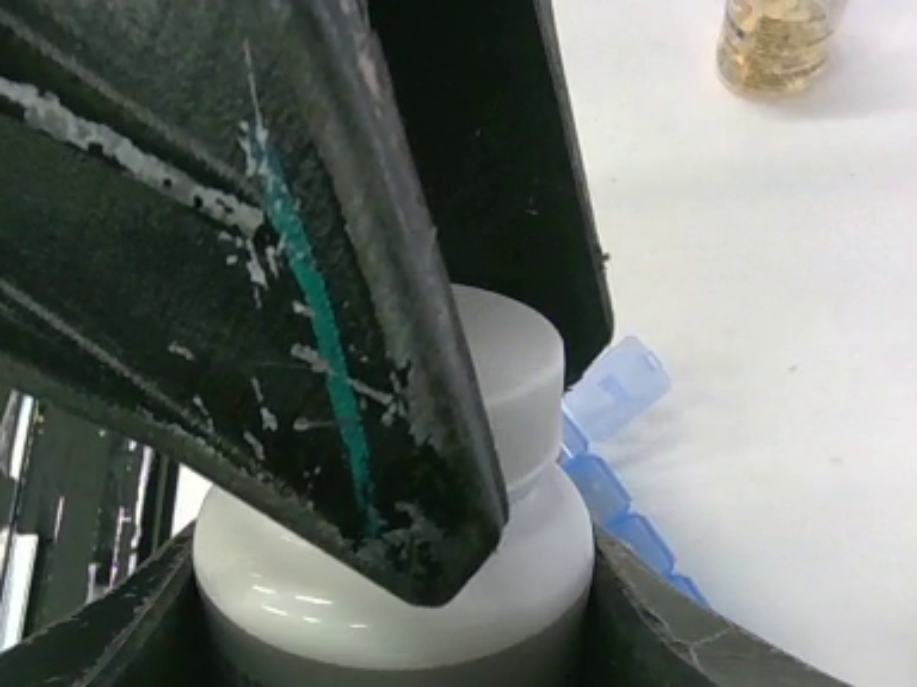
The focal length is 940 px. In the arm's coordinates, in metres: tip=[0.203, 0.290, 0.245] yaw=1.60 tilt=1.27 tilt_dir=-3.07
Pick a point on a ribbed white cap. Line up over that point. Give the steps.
Ribbed white cap: at (514, 342)
Going straight down, the gripper lands at: (398, 532)
Offset right in the image ≈ 0.019 m
Offset up in the image ≈ 0.006 m
Image right, in the arm's axes = (cos(yaw), sin(yaw)) = (cos(1.60), sin(1.60)) = (-0.029, 1.000)
Image up, in the arm's axes = (-sin(yaw), cos(yaw)) = (-1.000, -0.029)
Move = offset right * image right + offset up * image up = 0.019 * (-0.029, 1.000) + 0.006 * (-1.000, -0.029) = (-0.007, 0.019) m
Goal = tip + move = (0.203, 0.290) + (-0.007, 0.019) = (0.196, 0.309) m
Length of the move = sqrt((-0.007)^2 + 0.019^2) = 0.02025 m
Lined up to begin with (within 0.02 m)? 0.02025 >= 0.02, so no
